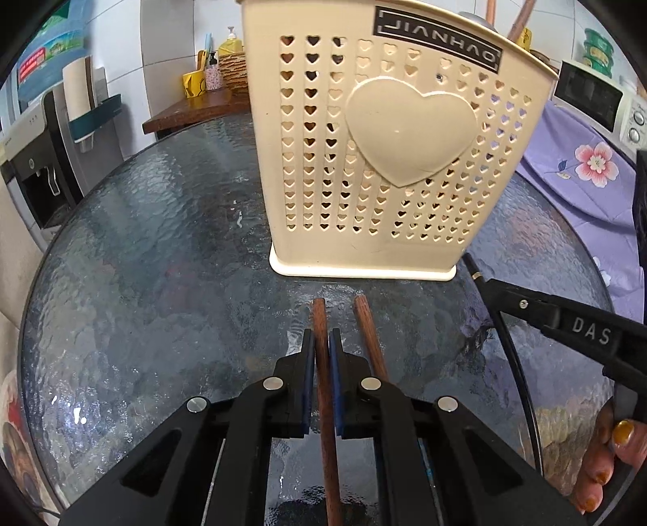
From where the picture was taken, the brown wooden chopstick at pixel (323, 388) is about 111 mm away.
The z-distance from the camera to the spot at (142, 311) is 134 mm.
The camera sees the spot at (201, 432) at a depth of 54 mm.
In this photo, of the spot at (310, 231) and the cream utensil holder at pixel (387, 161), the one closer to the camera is the cream utensil holder at pixel (387, 161).
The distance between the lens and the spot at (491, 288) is 135 mm.
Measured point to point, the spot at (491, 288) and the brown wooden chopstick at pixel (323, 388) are 122 mm apart.
